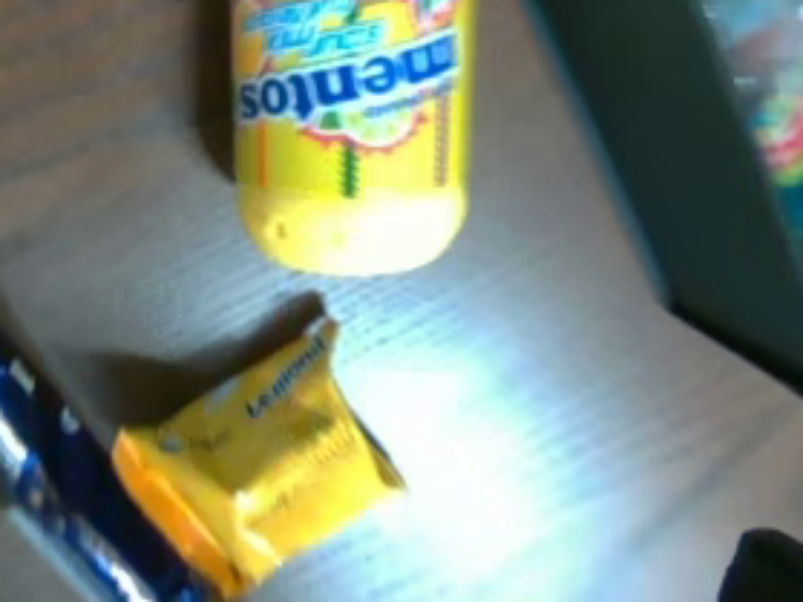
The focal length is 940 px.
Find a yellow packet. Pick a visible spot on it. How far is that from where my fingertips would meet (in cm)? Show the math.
Where the fingertips would meet: at (270, 577), depth ≈ 9.5 cm
Yellow packet: at (251, 476), depth ≈ 25.1 cm
Ahead = object depth - fingertip depth = 25.1 - 9.5 = 15.6 cm
Right of the fingertips ≈ -0.6 cm
Down from the fingertips ≈ 2.8 cm
Distance = sqrt(ahead^2 + right^2 + down^2) = sqrt(15.6^2 + (-0.6)^2 + 2.8^2) = 15.9 cm
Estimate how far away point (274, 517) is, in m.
0.253
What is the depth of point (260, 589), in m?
0.304
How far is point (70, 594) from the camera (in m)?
0.292
